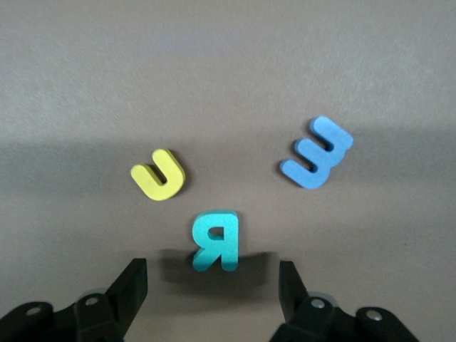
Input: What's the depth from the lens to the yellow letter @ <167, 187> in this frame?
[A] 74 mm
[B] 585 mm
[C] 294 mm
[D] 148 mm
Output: D
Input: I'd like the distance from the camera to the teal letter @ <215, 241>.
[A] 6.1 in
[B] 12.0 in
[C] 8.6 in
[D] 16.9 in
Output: A
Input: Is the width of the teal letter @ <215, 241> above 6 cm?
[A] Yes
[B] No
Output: B
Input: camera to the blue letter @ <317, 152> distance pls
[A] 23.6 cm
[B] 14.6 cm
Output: B
